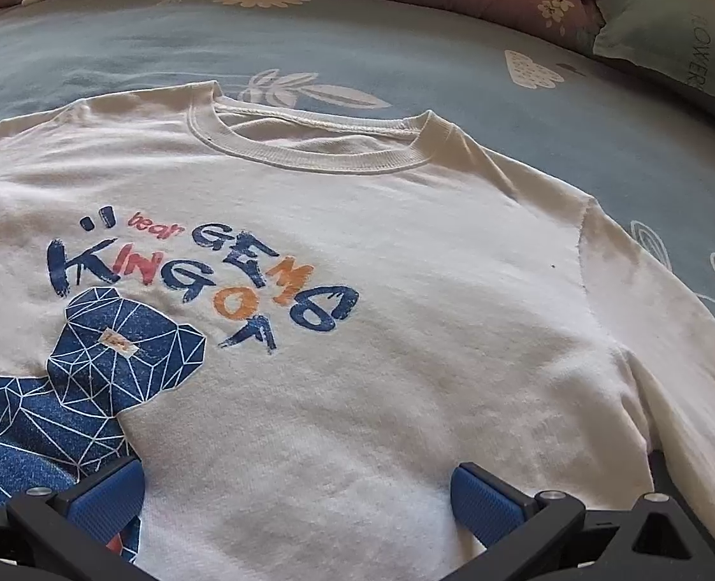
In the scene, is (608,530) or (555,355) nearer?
(608,530)

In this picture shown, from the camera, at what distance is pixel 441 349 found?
17.6 centimetres

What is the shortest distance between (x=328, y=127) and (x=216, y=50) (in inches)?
8.46

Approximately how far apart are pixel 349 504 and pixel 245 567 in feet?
0.122

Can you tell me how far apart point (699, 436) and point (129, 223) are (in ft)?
0.888

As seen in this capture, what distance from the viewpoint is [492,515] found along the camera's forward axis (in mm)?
103

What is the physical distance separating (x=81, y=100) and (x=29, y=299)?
0.709 feet

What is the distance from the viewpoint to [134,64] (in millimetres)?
380

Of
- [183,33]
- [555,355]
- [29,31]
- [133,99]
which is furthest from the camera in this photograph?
[29,31]

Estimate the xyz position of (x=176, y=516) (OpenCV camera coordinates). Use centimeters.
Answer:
(-5.3, 6.7, 12.2)

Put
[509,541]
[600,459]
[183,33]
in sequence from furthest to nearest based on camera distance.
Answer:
[183,33] → [600,459] → [509,541]

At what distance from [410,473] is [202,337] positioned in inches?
3.52

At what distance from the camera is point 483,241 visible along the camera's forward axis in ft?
0.745

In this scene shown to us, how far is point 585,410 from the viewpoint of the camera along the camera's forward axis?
156mm

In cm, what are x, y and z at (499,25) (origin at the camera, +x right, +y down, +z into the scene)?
(23.1, -41.7, 63.8)

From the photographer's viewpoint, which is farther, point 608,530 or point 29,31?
point 29,31

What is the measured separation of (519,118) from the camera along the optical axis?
1.168ft

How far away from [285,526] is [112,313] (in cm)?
10.9

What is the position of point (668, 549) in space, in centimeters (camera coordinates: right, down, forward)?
(6.1, 4.5, 6.6)

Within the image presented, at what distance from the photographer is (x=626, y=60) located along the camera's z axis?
0.515m

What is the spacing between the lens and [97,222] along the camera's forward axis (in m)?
0.212

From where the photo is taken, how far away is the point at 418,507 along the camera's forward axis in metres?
0.135
